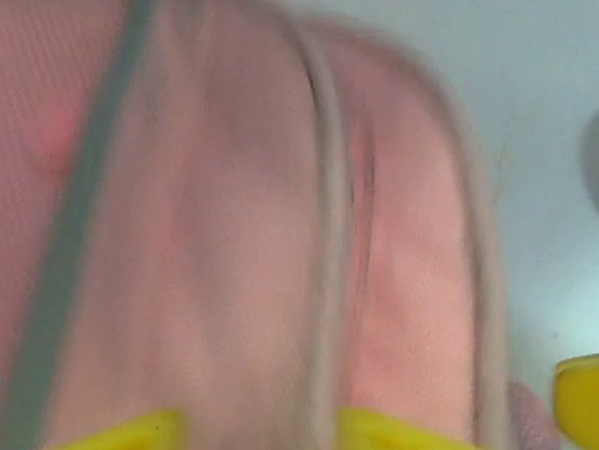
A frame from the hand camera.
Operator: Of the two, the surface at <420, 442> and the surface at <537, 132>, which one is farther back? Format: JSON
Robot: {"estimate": "surface at <537, 132>"}
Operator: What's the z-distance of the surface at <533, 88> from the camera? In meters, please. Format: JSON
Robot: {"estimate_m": 0.416}
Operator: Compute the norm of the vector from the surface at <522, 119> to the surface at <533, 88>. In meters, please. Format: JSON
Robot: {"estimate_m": 0.025}
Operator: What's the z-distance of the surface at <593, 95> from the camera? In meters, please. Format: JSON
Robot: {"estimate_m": 0.427}
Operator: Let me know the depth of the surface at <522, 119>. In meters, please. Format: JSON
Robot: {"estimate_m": 0.407}
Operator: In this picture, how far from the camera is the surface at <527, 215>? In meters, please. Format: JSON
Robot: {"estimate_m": 0.387}
